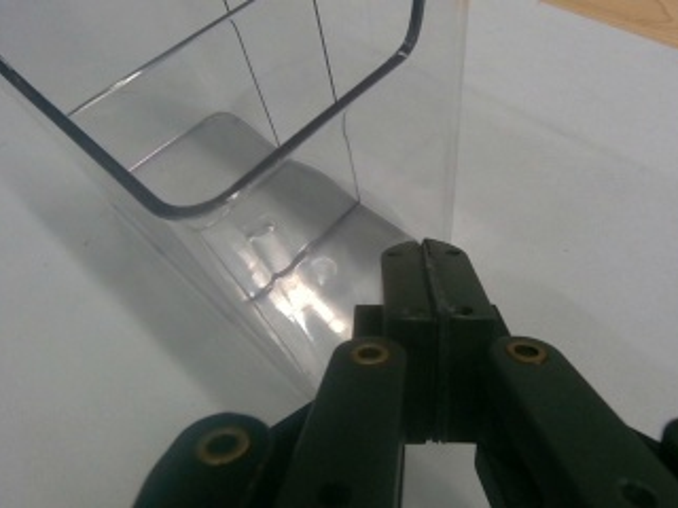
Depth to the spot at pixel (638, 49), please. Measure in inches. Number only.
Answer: 7
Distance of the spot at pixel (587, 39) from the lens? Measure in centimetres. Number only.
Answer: 19
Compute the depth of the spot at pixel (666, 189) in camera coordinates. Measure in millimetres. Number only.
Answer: 144
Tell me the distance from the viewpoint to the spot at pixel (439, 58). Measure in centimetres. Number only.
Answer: 20
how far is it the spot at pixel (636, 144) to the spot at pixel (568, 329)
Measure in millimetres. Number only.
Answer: 80
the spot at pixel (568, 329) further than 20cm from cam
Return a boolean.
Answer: False
